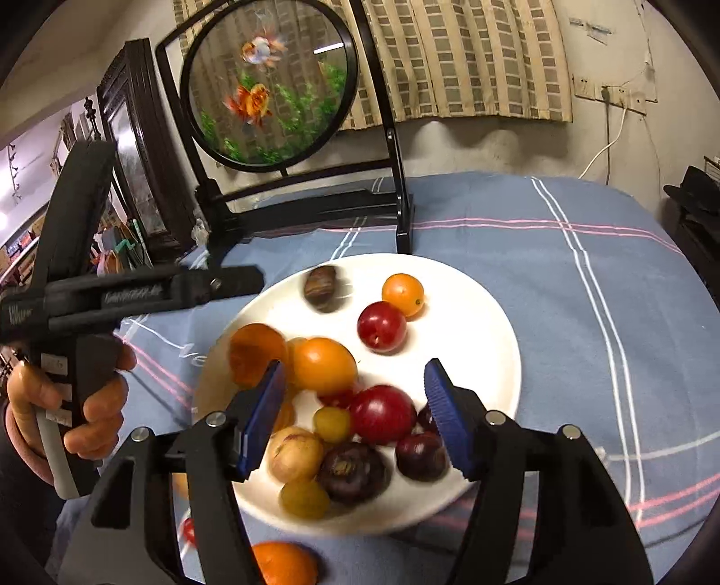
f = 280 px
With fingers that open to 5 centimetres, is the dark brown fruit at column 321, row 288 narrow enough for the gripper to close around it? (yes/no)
Yes.
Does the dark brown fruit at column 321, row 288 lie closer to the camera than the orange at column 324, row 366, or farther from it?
farther
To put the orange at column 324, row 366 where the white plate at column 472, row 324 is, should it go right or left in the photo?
right
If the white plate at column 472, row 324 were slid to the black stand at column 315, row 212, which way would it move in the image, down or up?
up
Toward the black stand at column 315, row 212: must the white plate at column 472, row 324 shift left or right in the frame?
left
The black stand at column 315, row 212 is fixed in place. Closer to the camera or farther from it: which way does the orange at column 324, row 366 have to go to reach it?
farther
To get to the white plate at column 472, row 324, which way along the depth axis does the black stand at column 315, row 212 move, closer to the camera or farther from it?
closer
